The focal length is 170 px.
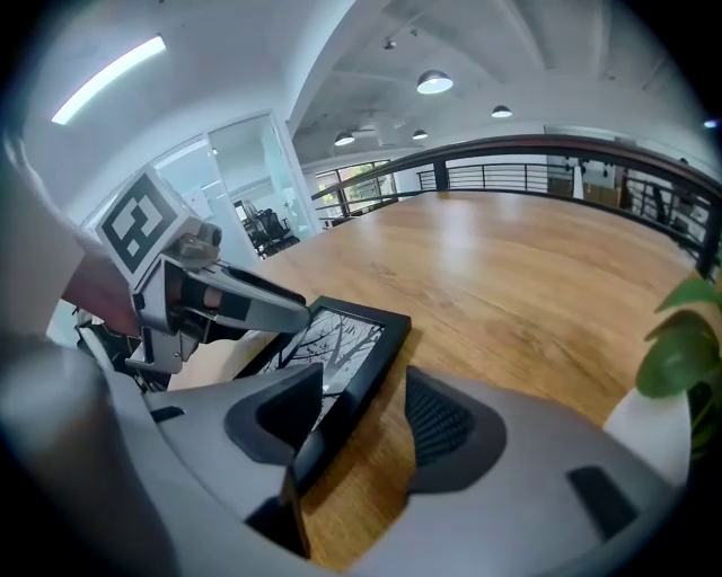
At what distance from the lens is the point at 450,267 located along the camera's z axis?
20.1cm

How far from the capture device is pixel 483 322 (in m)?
0.124

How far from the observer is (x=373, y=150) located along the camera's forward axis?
444.9 centimetres

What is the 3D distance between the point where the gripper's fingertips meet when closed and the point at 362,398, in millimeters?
23

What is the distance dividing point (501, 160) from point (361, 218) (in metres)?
5.715

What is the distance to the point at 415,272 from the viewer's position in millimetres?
214

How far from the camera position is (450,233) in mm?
286

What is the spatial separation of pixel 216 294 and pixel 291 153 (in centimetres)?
269.0

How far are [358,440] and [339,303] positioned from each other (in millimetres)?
125

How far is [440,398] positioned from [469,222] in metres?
0.354

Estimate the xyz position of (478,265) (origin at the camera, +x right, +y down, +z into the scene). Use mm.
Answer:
(145, -23, 188)

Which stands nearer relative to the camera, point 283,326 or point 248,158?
point 283,326

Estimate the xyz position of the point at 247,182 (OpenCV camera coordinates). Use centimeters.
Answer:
(-228.9, -204.2, 272.2)

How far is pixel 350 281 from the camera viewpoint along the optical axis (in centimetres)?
23.9

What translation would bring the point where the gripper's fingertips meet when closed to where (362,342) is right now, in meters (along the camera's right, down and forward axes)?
(0.007, -0.006, 0.029)

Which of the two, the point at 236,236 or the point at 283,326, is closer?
the point at 283,326

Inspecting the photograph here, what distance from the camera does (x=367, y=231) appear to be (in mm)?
423

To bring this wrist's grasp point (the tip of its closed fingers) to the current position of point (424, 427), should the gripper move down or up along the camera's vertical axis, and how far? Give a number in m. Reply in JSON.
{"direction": "down", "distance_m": 0.029}

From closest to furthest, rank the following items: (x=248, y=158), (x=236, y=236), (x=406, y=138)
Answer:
(x=236, y=236), (x=248, y=158), (x=406, y=138)

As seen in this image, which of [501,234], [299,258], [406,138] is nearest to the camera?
[501,234]

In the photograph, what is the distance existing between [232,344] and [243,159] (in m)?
3.636

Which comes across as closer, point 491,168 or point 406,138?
point 491,168

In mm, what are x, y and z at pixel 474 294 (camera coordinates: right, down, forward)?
(111, 10, 152)

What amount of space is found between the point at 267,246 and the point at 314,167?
2.452 metres

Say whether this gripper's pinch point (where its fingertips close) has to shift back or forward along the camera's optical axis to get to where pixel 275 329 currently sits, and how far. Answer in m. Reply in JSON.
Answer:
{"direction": "forward", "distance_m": 0.029}

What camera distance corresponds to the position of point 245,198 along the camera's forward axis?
2894 mm

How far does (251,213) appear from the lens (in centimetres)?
302.8
